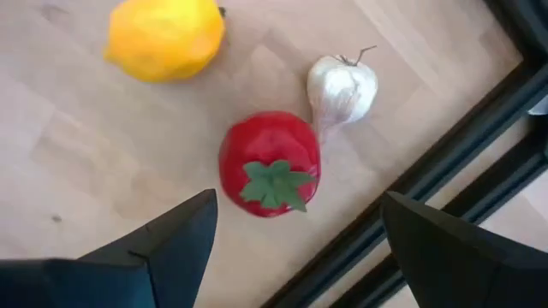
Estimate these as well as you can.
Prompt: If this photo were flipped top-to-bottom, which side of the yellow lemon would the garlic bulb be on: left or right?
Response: Right

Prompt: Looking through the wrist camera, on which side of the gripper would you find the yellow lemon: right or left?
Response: Left

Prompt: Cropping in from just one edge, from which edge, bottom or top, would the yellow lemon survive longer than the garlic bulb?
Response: Bottom

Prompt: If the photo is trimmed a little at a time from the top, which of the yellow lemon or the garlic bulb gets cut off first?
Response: The yellow lemon

